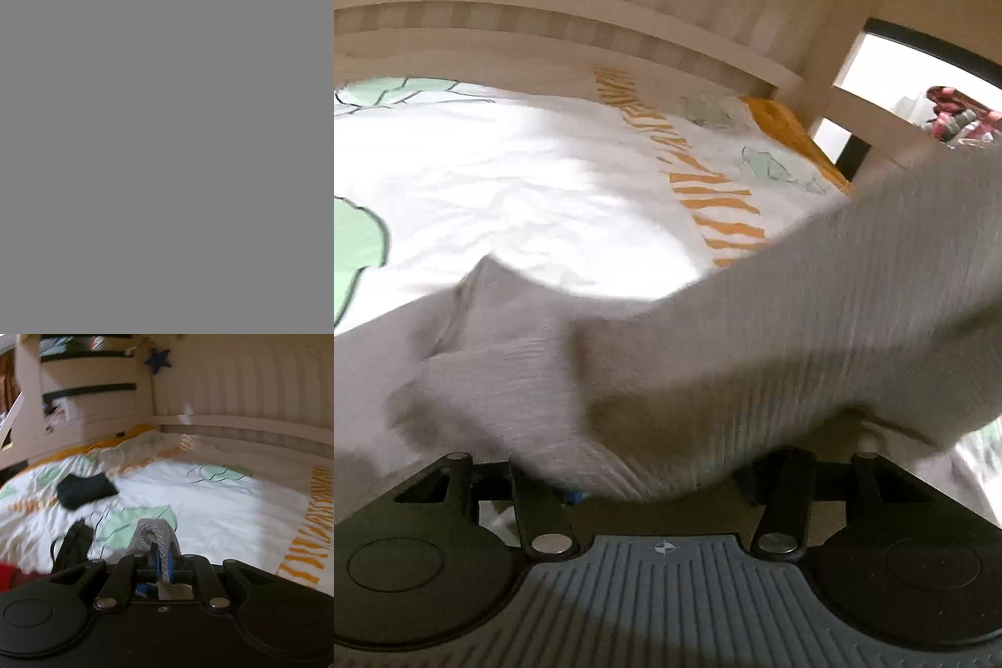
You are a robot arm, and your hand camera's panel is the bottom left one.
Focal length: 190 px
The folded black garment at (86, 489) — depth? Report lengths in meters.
0.701 meters or so.
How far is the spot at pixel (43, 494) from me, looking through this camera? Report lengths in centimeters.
I'd say 74.3 centimeters.
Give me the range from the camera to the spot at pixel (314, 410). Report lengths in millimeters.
Estimated at 660 millimeters.
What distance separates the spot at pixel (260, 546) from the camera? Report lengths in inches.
Looks like 15.6 inches.
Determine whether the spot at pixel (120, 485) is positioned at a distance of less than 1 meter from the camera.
Yep.
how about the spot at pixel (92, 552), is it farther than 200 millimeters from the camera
Yep.
